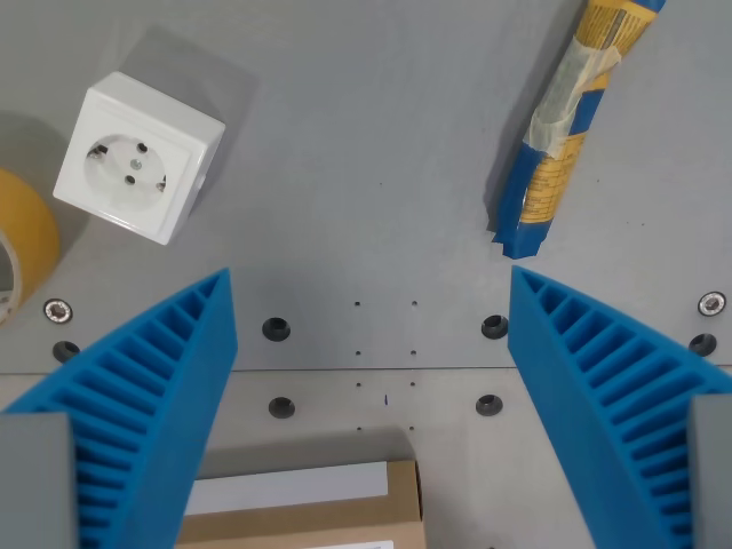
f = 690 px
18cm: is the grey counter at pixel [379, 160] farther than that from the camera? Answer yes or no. yes
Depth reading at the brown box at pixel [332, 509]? Looks like 44.7cm.
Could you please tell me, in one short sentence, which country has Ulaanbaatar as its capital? Ulaanbaatar is the capital of Mongolia.
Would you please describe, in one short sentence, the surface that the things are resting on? They are resting on a flat grey surface with several small holes in it.
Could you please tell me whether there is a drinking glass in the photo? No, there isn't.
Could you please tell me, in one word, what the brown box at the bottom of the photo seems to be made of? Cardboard
